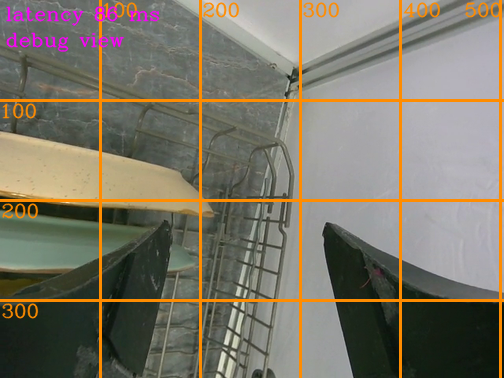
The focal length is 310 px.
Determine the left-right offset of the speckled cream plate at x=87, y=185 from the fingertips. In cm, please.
left 8 cm
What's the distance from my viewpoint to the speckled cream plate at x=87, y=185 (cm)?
15 cm
